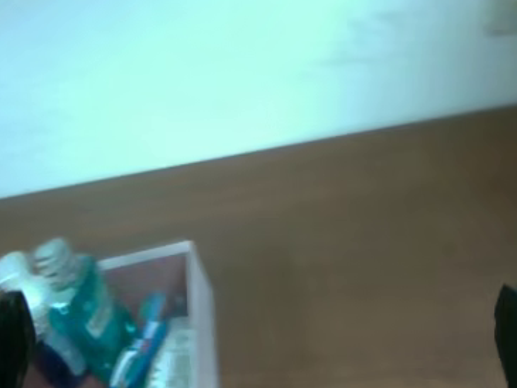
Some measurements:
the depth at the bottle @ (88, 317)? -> 44.1 cm.
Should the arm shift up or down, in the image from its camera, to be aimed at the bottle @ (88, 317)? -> Head down to aim at the bottle @ (88, 317).
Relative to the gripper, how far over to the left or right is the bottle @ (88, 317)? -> That's 15.9 cm to the left.
